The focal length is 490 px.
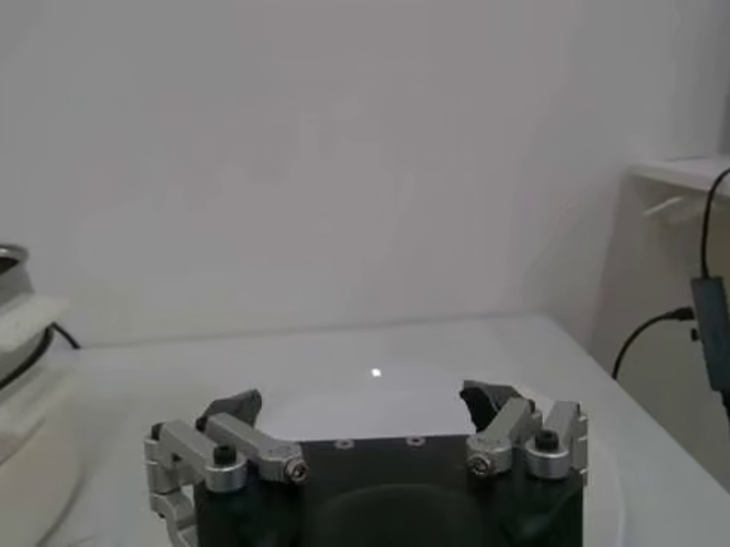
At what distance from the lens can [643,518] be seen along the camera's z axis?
0.382 meters

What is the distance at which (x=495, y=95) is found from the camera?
64.1 cm

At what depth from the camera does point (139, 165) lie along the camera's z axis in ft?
2.081

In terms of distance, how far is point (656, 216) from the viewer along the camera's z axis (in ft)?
2.295

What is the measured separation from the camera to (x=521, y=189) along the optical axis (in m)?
0.687

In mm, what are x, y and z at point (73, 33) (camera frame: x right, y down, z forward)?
(-351, -289, 573)

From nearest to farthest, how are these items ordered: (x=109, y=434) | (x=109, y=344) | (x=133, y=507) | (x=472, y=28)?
(x=133, y=507)
(x=109, y=434)
(x=472, y=28)
(x=109, y=344)

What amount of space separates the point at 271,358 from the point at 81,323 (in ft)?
0.991

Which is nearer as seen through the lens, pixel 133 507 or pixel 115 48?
pixel 133 507

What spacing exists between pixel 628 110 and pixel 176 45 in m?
0.581

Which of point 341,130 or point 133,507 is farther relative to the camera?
point 341,130

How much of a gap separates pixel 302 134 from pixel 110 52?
251 mm

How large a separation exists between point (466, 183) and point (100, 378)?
0.553 meters

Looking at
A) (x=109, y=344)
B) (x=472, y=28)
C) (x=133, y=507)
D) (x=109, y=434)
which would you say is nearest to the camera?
(x=133, y=507)

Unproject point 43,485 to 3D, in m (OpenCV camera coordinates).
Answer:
(-0.259, 0.171, 0.379)

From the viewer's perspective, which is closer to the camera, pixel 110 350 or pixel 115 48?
pixel 115 48

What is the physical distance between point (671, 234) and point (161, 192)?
0.711 meters

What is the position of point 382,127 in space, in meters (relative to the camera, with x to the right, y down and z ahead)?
(0.022, -0.189, 0.642)

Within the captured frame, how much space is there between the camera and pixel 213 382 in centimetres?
60.6

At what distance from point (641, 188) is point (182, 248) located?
0.640 meters

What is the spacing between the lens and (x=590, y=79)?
0.644m

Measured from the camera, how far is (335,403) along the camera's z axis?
53.5 cm

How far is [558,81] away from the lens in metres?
0.641
